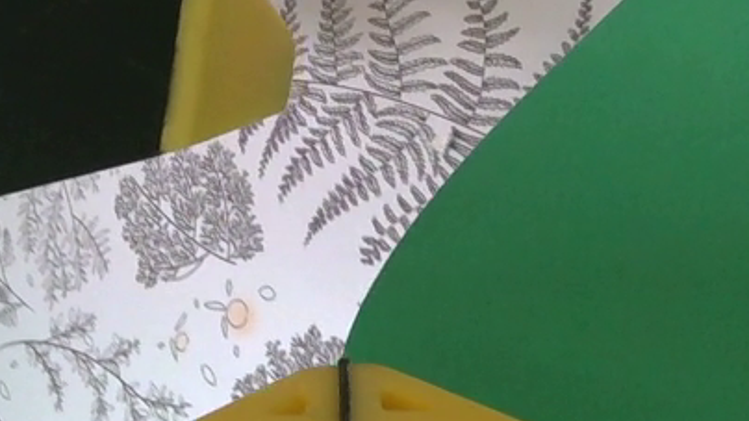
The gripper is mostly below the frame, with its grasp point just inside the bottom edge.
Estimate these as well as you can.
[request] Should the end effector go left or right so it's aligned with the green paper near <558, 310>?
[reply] right
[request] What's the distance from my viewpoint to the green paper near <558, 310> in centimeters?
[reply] 14.9
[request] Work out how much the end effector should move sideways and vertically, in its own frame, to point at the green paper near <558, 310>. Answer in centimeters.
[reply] 4.5 to the right and 2.6 down
